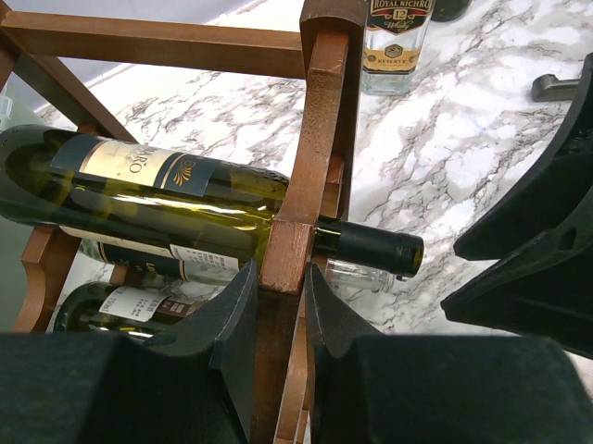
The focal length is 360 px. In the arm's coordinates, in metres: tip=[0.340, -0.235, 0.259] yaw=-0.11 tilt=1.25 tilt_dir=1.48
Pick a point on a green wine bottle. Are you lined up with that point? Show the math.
Green wine bottle: pixel (99, 305)
Going straight down, the gripper lands at: (283, 272)
Gap right in the image ≈ -0.179 m
Gap up in the image ≈ 0.014 m (measured in the arm's xy plane; from this camera angle, the point appears below the landing spot)
Image right, in the arm's axes = (cos(yaw), sin(yaw)) = (cos(-0.11), sin(-0.11)) = (0.994, -0.110)
Image up, in the arm's axes = (-sin(yaw), cos(yaw)) = (0.110, 0.994)
Move = gap right × image right + gap up × image up = -0.179 × (0.994, -0.110) + 0.014 × (0.110, 0.994) = (-0.176, 0.034) m
Goal = tip + move = (0.340, -0.235) + (-0.176, 0.034) = (0.164, -0.201) m
Distance to move = √((-0.176)² + 0.034²) = 0.179 m
Lined up (within 0.02 m)? 0.179 ≥ 0.02, so no
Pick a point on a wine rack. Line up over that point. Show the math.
Wine rack: pixel (321, 55)
Going straight down, the gripper lands at: (283, 272)
Gap right in the image ≈ 0.020 m
Gap up in the image ≈ 0.094 m
Image right, in the arm's axes = (cos(yaw), sin(yaw)) = (cos(-0.11), sin(-0.11)) = (0.994, -0.110)
Image up, in the arm's axes = (-sin(yaw), cos(yaw)) = (0.110, 0.994)
Move = gap right × image right + gap up × image up = 0.020 × (0.994, -0.110) + 0.094 × (0.110, 0.994) = (0.030, 0.091) m
Goal = tip + move = (0.340, -0.235) + (0.030, 0.091) = (0.370, -0.144) m
Distance to move = √(0.030² + 0.091²) = 0.096 m
Lined up before the move (within 0.02 m)? 0.096 ≥ 0.02, so no
